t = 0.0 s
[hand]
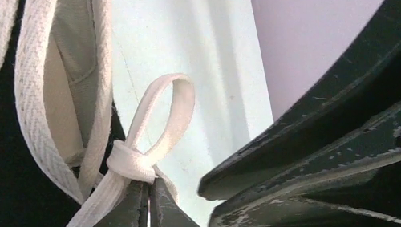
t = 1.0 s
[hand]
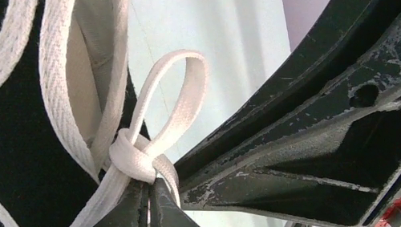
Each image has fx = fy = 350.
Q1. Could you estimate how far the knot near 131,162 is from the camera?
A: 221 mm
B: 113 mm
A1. B

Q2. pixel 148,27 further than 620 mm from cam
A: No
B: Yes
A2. A

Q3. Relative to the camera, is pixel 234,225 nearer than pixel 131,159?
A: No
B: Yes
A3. A

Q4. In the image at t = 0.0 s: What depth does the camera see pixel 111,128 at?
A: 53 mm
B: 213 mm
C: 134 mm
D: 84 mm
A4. C

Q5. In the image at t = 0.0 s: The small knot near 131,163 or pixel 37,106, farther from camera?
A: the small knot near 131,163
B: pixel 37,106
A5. A

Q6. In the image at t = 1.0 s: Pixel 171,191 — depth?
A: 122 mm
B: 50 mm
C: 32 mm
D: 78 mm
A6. A

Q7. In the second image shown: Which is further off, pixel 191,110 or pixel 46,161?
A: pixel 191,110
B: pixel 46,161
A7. A

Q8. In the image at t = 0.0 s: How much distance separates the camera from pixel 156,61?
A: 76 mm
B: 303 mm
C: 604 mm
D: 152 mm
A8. B

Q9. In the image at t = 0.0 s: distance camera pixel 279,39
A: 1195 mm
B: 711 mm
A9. B

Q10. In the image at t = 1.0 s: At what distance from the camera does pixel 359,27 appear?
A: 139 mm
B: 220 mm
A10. A

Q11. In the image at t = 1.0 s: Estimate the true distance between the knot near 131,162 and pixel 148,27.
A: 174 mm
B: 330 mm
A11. A

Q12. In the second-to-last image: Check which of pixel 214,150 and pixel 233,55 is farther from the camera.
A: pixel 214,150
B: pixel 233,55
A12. B

